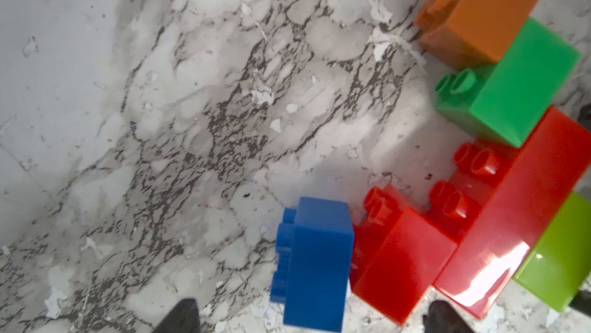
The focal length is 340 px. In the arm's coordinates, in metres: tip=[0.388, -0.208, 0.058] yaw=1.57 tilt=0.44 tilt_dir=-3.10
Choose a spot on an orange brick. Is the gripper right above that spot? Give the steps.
Orange brick: pixel (476, 12)
Going straight down, the gripper lands at: (309, 299)
Error right in the picture ≈ 0.050 m
Error up in the picture ≈ 0.079 m
Picture right, in the arm's axes = (cos(yaw), sin(yaw)) = (cos(1.57), sin(1.57)) = (0.001, 1.000)
Picture up, in the arm's axes = (-sin(yaw), cos(yaw)) = (-1.000, 0.001)
Move = error right × picture right + error up × picture up = 0.050 × (0.001, 1.000) + 0.079 × (-1.000, 0.001) = (-0.079, 0.050) m
Target = tip + move = (0.388, -0.208) + (-0.079, 0.050) = (0.309, -0.158) m
Length of the move = √((-0.079)² + 0.050²) = 0.093 m
Lined up (within 0.02 m)? 0.093 ≥ 0.02, so no
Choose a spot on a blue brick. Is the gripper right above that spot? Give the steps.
Blue brick: pixel (316, 234)
Going straight down, the gripper lands at: (309, 299)
Error right in the picture ≈ 0.003 m
Error up in the picture ≈ 0.018 m
Picture right, in the arm's axes = (cos(yaw), sin(yaw)) = (cos(1.57), sin(1.57)) = (0.001, 1.000)
Picture up, in the arm's axes = (-sin(yaw), cos(yaw)) = (-1.000, 0.001)
Move = error right × picture right + error up × picture up = 0.003 × (0.001, 1.000) + 0.018 × (-1.000, 0.001) = (-0.018, 0.003) m
Target = tip + move = (0.388, -0.208) + (-0.018, 0.003) = (0.370, -0.205) m
Length of the move = √((-0.018)² + 0.003²) = 0.018 m
Lined up (within 0.02 m)? 0.018 < 0.02, so yes
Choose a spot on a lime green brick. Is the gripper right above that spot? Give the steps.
Lime green brick: pixel (580, 234)
Going straight down, the gripper lands at: (309, 299)
Error right in the picture ≈ 0.087 m
Error up in the picture ≈ 0.016 m
Picture right, in the arm's axes = (cos(yaw), sin(yaw)) = (cos(1.57), sin(1.57)) = (0.001, 1.000)
Picture up, in the arm's axes = (-sin(yaw), cos(yaw)) = (-1.000, 0.001)
Move = error right × picture right + error up × picture up = 0.087 × (0.001, 1.000) + 0.016 × (-1.000, 0.001) = (-0.016, 0.087) m
Target = tip + move = (0.388, -0.208) + (-0.016, 0.087) = (0.372, -0.121) m
Length of the move = √((-0.016)² + 0.087²) = 0.088 m
Lined up (within 0.02 m)? 0.088 ≥ 0.02, so no
